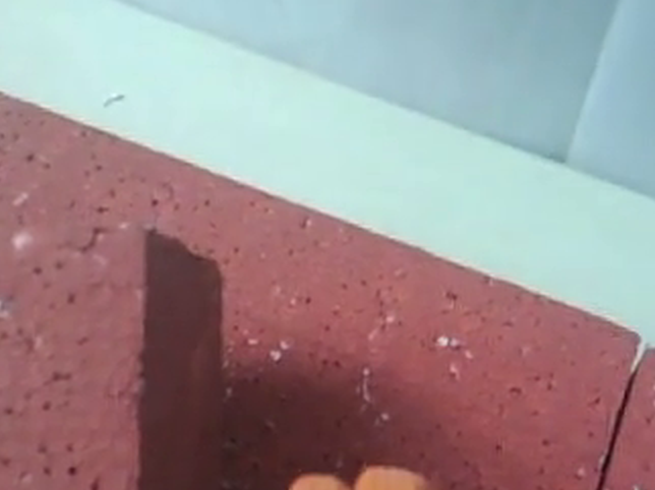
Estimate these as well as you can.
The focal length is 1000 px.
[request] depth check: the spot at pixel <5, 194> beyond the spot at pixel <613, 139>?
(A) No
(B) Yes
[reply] A
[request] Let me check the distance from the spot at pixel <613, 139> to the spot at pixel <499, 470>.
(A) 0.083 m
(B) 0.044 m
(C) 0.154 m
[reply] C
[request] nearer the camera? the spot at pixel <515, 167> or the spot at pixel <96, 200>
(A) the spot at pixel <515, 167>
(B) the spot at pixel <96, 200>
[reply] B
